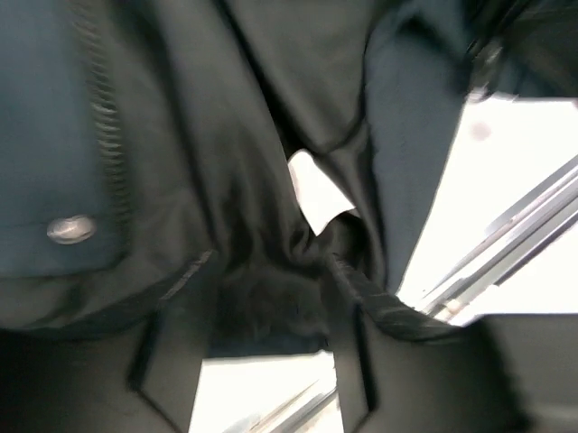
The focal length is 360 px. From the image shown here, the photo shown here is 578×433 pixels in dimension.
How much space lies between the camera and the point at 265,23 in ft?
0.45

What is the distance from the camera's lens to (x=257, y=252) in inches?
6.40

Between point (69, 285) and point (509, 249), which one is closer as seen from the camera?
point (69, 285)

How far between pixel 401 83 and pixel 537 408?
15.0 cm

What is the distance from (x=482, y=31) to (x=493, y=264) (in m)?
0.16

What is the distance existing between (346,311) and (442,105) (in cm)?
11.7

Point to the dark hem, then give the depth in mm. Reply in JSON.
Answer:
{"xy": [271, 307], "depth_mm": 167}

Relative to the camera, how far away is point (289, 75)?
14.5cm

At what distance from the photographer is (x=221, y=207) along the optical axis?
15.1cm

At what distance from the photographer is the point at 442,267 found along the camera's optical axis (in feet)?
0.74

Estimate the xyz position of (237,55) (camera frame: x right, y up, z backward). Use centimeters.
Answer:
(-1.7, 6.3, -13.4)

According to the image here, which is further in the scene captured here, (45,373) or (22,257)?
(22,257)

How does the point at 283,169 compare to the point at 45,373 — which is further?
the point at 283,169

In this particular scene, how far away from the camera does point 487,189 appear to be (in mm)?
224

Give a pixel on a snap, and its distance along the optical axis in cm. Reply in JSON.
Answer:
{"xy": [70, 229], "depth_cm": 13.6}

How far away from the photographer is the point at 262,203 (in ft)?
0.50

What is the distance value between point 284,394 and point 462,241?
14.6 centimetres

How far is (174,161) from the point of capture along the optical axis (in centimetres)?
15.1

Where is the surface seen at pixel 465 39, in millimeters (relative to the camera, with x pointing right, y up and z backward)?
(80, 79, -152)
